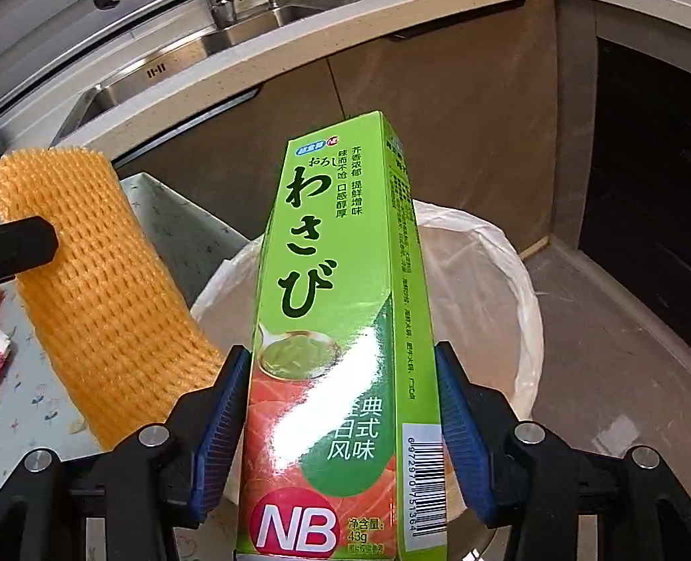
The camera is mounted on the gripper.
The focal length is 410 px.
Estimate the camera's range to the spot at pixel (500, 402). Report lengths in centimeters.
9
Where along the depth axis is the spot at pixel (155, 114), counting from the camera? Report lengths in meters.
0.46
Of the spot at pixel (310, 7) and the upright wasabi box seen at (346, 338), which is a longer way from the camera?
spot at pixel (310, 7)
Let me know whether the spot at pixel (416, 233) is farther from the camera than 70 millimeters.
Yes
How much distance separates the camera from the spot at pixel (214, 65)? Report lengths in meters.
0.49
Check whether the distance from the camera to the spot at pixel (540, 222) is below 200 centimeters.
Yes
